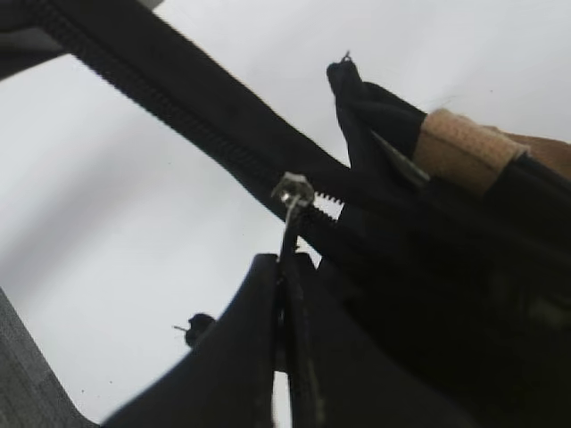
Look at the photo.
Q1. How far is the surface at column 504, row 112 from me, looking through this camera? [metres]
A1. Looks like 0.313 metres.

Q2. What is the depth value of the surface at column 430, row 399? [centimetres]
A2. It's 6.0 centimetres away.

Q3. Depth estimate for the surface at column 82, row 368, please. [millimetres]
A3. It's about 375 millimetres away.

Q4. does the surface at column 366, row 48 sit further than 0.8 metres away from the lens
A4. no

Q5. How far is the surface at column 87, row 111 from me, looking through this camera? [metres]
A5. Roughly 0.435 metres from the viewpoint.

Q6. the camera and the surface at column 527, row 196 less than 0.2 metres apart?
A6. yes

